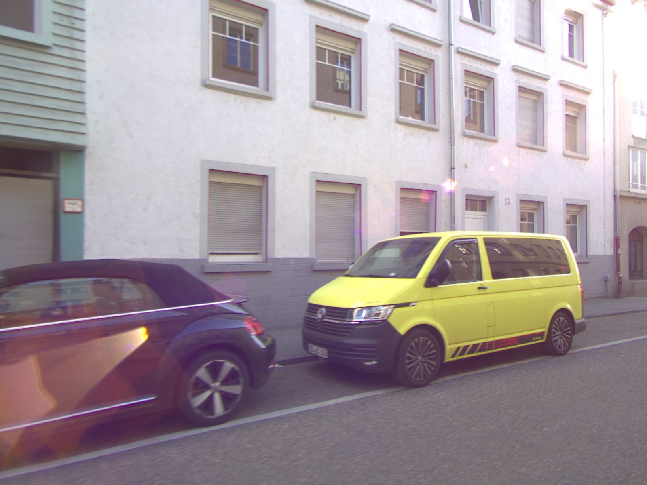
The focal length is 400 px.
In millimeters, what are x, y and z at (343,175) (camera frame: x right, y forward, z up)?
(433, 8463, 1367)

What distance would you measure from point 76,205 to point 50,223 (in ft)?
1.96

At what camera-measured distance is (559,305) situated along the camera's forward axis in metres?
6.50

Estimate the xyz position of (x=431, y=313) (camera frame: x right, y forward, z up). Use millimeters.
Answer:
(1320, 4858, -829)

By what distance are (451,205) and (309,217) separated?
13.0 ft

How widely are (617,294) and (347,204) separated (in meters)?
10.9

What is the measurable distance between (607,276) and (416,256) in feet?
39.3

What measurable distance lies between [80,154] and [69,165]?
22 cm

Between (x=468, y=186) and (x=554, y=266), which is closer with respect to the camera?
(x=554, y=266)

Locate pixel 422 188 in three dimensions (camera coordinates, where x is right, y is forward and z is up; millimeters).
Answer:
(2401, 9664, 1249)

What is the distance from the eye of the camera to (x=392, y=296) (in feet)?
15.3

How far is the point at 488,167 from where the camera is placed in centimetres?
1075

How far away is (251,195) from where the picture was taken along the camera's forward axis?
7.67 m

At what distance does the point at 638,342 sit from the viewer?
6800 millimetres

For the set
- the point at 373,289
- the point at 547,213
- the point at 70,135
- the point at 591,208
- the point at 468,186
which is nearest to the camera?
the point at 373,289

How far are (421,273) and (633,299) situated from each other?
11.7m

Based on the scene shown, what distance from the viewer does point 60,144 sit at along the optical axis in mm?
5874

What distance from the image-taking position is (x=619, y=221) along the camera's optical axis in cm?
1399

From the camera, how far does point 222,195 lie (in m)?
7.37

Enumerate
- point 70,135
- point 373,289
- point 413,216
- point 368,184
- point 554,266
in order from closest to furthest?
point 373,289 < point 70,135 < point 554,266 < point 368,184 < point 413,216

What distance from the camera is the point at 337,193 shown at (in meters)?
8.64

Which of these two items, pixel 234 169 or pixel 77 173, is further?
pixel 234 169

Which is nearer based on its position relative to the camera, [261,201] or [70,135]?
[70,135]
